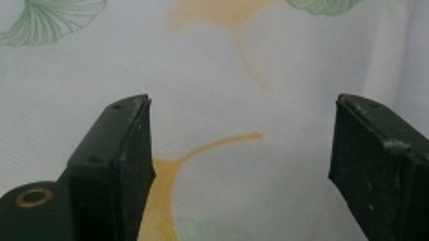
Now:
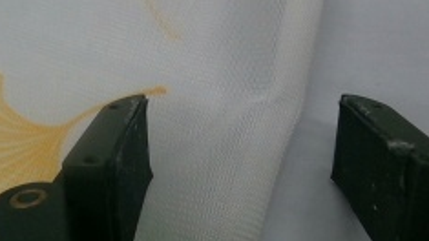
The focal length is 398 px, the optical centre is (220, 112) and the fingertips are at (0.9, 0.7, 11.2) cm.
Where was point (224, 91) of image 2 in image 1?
[312, 139]
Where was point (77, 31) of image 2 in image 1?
[184, 79]
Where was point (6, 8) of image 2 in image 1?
[122, 55]
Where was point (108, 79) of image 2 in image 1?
[212, 122]
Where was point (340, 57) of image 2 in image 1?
[414, 113]
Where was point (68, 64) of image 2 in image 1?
[177, 107]
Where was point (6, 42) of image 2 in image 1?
[124, 85]
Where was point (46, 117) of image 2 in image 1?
[160, 152]
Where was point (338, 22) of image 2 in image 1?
[412, 84]
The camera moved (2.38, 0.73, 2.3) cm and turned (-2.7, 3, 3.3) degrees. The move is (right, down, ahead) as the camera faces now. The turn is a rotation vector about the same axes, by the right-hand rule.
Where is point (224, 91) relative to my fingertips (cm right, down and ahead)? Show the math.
In image 1: (312, 139)
Lens distortion: small
Without the rotation = (312, 139) rotated by (2.7, -3, -3.3) degrees = (291, 115)
Parallax in x = 291 - 224 = 67 px
Pixels from centre = 291 - 220 = 71 px
Depth = (focal length * move right - pixels from centre * move ahead) / parallax = (398 * 2.38 - 71 * 2.3) / 67 = (947.24 - 163.3) / 67 = 783.94 / 67 = 11.7 cm
Right of the camera = (x - centre x) * depth / focal length = (224 - 220) * 11.7 / 398 = 0.1 cm
Down from the camera = (y - centre y) * depth / focal length = (91 - 112) * 11.7 / 398 = -0.6 cm
From the fingertips = (right, down, depth) - fingertips = (0.1, -0.6, 11.7) - (0.9, 0.7, 11.2) = (-0.8, -1.3, 0.5) cm
Would the fingertips close on that exact spot? maybe
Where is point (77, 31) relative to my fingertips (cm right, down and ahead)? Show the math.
In image 1: (184, 79)
Lens distortion: small
Without the rotation = (184, 79) rotated by (2.7, -3, -3.3) degrees = (160, 63)
Parallax in x = 160 - 77 = 83 px
Pixels from centre = 160 - 220 = -60 px
Depth = (focal length * move right - pixels from centre * move ahead) / parallax = (398 * 2.38 - (-60) * 2.3) / 83 = (947.24 - (-138)) / 83 = 1085.24 / 83 = 13.1 cm
Right of the camera = (x - centre x) * depth / focal length = (77 - 220) * 13.1 / 398 = -4.7 cm
Down from the camera = (y - centre y) * depth / focal length = (31 - 112) * 13.1 / 398 = -2.7 cm
From the fingertips = (right, down, depth) - fingertips = (-4.7, -2.7, 13.1) - (0.9, 0.7, 11.2) = (-5.6, -3.4, 1.9) cm
Would the fingertips close on that exact spot? no
